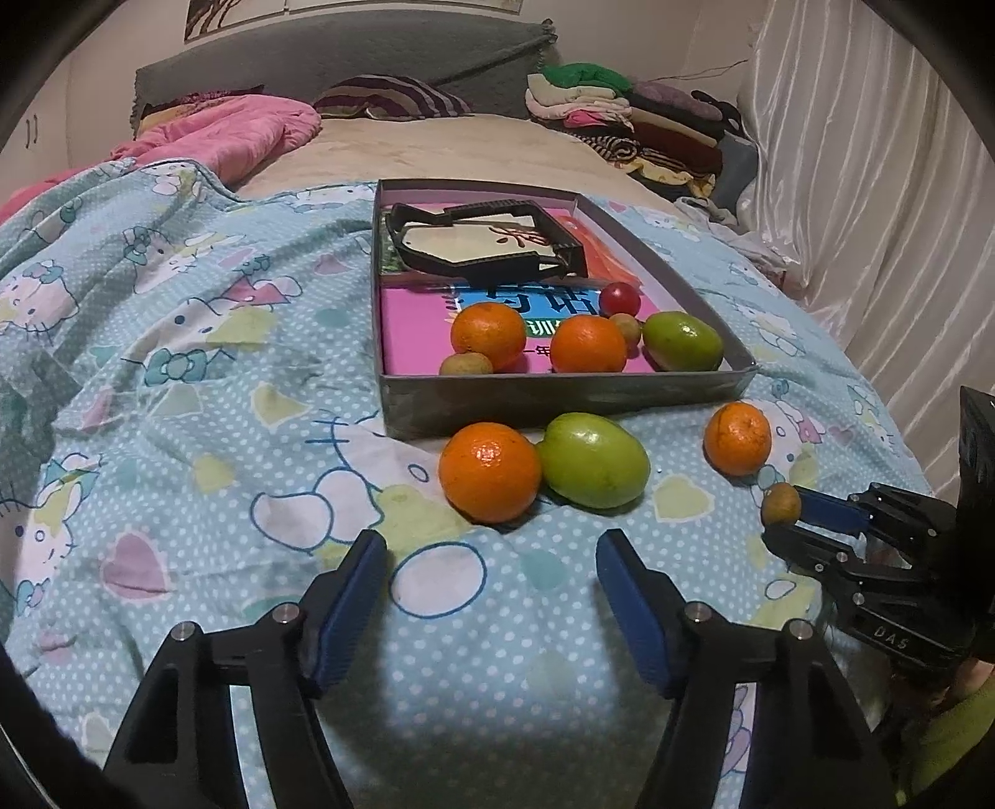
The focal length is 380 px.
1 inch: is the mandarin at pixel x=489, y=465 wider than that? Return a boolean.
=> True
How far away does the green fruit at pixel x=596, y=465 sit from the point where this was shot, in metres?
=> Roughly 0.147 metres.
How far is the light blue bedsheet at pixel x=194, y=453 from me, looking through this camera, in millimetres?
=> Roughly 116 millimetres.
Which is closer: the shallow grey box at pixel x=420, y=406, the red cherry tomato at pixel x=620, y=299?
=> The shallow grey box.
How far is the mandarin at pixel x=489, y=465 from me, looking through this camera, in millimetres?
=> Roughly 136 millimetres.
